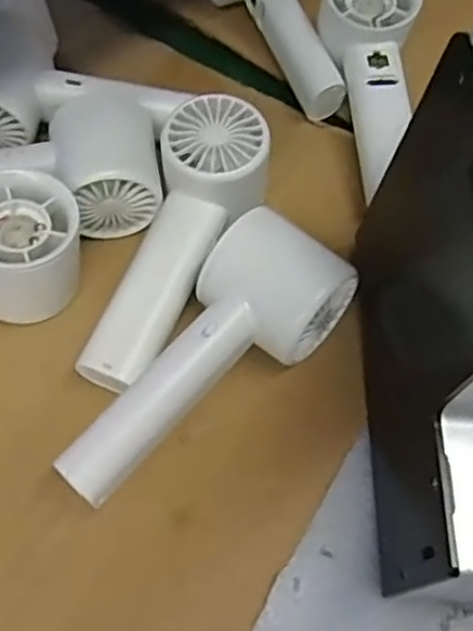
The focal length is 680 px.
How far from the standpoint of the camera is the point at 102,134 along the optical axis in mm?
351

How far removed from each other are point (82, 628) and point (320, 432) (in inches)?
5.15

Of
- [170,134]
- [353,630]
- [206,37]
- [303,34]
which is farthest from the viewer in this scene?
[206,37]

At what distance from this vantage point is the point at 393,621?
290 mm

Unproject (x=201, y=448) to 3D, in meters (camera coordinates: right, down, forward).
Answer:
(-0.016, 0.060, 0.312)

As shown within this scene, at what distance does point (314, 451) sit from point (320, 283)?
77 mm

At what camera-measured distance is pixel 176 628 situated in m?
0.27

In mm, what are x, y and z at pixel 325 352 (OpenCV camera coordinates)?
(43, 18, 339)

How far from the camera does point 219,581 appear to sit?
28.5cm

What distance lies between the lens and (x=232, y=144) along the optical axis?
0.34 m

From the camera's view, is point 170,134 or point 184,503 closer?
point 184,503

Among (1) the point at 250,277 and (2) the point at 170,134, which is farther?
(2) the point at 170,134

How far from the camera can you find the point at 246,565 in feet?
0.95

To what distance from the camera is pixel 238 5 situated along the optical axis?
46.3 centimetres

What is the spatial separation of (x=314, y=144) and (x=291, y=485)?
0.688 feet

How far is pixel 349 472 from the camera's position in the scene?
0.31 meters

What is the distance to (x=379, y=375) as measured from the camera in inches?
13.14

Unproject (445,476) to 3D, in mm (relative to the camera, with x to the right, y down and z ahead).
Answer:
(72, 55, 241)

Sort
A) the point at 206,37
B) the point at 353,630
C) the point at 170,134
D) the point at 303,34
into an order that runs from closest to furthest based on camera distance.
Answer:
the point at 353,630, the point at 170,134, the point at 303,34, the point at 206,37

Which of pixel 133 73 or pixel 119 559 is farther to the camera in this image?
pixel 133 73

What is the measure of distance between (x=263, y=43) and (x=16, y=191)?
0.21 m

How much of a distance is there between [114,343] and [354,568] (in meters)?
0.14

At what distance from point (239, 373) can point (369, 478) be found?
7.6cm
